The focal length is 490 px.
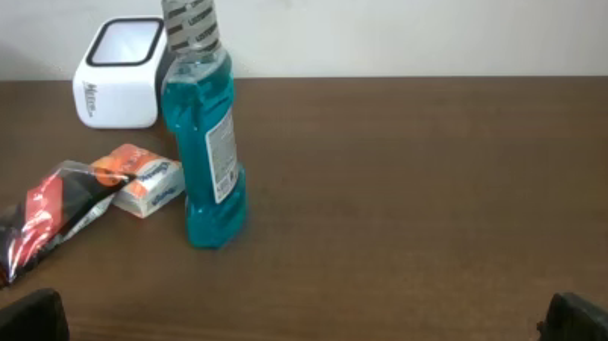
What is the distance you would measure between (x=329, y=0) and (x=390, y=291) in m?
0.381

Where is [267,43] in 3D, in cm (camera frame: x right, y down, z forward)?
(-4.6, -16.2, 61.4)

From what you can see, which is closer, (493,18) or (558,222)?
(558,222)

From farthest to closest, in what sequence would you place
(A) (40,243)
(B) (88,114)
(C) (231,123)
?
(B) (88,114) → (A) (40,243) → (C) (231,123)

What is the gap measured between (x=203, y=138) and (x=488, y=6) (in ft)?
1.368

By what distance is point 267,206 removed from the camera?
0.404m

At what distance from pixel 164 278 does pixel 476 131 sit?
327mm

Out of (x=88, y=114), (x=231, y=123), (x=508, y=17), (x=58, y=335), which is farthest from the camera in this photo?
(x=508, y=17)

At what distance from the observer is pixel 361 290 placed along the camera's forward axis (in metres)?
0.326

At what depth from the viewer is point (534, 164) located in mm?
436

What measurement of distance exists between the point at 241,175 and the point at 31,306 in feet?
0.930

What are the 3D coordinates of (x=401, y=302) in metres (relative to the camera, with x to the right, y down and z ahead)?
(0.061, 0.082, 0.316)

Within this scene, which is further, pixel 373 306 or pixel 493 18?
pixel 493 18

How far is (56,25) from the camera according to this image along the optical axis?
2.044 ft

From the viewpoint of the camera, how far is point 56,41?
636 mm

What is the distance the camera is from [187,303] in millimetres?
323

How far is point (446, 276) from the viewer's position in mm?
332

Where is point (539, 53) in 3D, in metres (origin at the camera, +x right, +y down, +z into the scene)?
(0.287, -0.143, 0.591)

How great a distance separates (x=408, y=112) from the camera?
53.3cm

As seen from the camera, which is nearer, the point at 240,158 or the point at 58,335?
the point at 58,335

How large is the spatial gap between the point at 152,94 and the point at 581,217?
40.5cm

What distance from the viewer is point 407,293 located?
32.1 cm

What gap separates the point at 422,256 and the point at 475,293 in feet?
0.143
